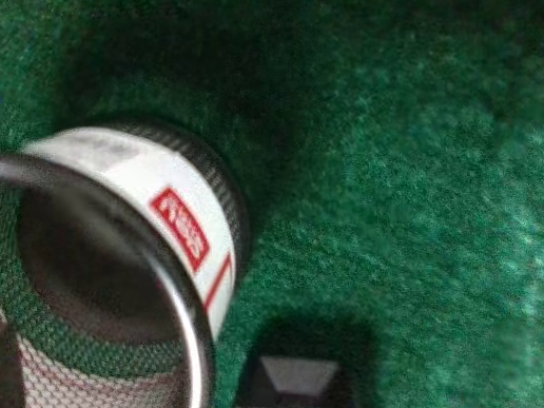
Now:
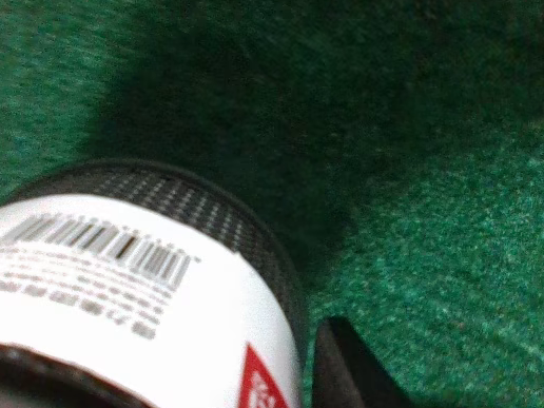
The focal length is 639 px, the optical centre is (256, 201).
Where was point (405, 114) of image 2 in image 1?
[264, 64]
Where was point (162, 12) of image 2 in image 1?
out of view
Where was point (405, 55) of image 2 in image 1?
[261, 15]
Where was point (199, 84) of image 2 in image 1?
[95, 41]
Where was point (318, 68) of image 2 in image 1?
[193, 26]
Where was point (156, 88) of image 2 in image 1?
[59, 44]
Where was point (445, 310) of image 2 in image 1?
[305, 230]
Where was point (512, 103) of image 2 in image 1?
[345, 54]
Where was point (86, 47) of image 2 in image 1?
out of view
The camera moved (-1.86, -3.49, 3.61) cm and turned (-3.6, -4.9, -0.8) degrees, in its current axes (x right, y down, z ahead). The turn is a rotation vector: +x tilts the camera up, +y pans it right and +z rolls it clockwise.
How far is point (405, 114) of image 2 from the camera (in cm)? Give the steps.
In image 1: (264, 64)
Lens distortion: small
Corrected for the turn = (264, 64) rotated by (3.6, 4.9, 0.8) degrees = (322, 21)
Disparity in y = 21 − 114 = -93 px
Pixels from centre = 21 − 201 = -180 px
Depth = (focal length × move down − pixels from centre × move ahead) ÷ disparity = (639 × (-3.49) − (-180) × 3.61) ÷ (-93) = (-2230.11 − (-649.8)) ÷ (-93) = -1580.31 ÷ (-93) = 17.0 cm
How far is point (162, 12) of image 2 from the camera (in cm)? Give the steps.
In image 1: out of view, so can't triangulate
Depth ≈ 17.5 cm
